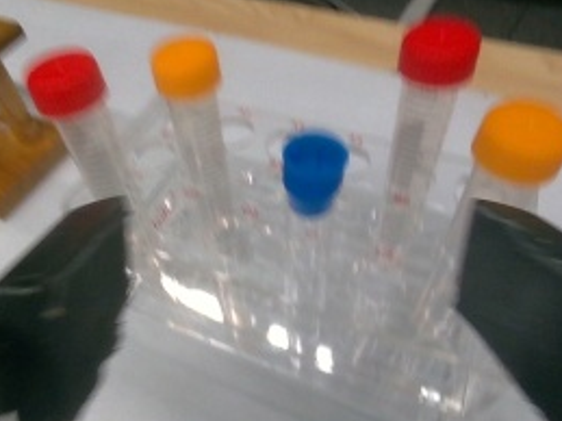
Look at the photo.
Question: what is distance of point x=205, y=252 to the camera
Answer: Roughly 15.9 centimeters.

Question: How far are point x=469, y=341 and point x=389, y=196 from each other?
Answer: Roughly 5.5 centimeters.

Question: How far off is point x=333, y=59 from whoever took this picture?
Answer: Roughly 34.3 centimeters.

Question: Estimate how far from the lens point x=257, y=79 is.
Answer: Roughly 33.1 centimeters.

Question: How far into the scene is point x=79, y=326, counting from the camera?
Answer: Roughly 6.7 centimeters.

Question: does the camera sit more than 40 centimeters from point x=448, y=402
Write 1 for yes and 0 for no.
Answer: 0

Question: Is it more than 30 centimeters from the camera to point x=389, y=196? Write 1 for yes and 0 for no.
Answer: 0

Question: What's the camera's distance to point x=469, y=341?
Answer: Roughly 13.7 centimeters.

